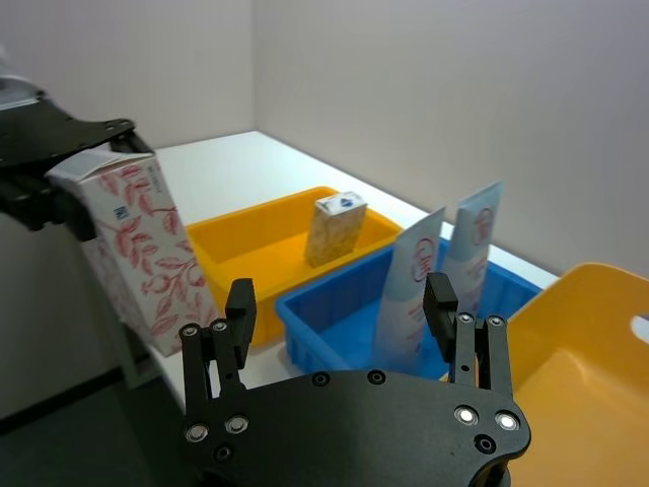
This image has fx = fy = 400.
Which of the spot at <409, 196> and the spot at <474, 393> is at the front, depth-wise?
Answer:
spot at <474, 393>
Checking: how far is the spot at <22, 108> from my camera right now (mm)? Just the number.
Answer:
249
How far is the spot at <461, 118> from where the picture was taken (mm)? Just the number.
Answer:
575
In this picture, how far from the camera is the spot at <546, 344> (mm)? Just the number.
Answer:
398
